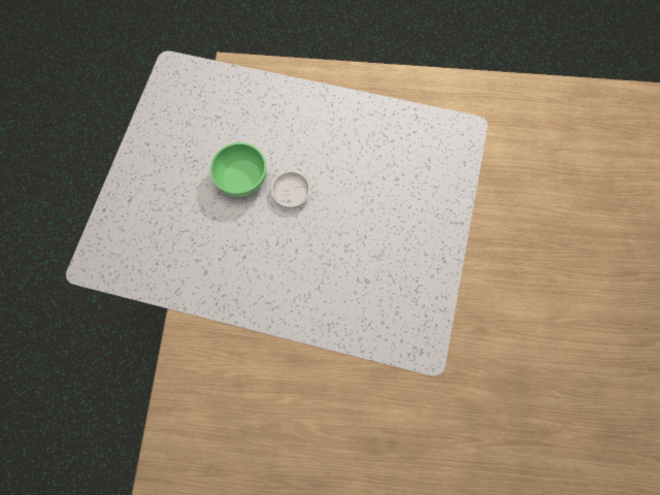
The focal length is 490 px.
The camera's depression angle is 72°.
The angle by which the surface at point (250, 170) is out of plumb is 90°.
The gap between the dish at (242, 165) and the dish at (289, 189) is 13 mm.
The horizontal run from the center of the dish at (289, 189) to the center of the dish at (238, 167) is 84 mm.
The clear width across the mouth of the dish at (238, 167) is 81 mm.
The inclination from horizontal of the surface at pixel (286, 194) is 0°.
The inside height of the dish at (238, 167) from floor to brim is 32 mm.
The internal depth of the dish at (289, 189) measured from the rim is 10 mm.
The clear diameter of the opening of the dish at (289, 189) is 56 mm.
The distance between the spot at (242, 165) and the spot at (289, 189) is 87 mm.
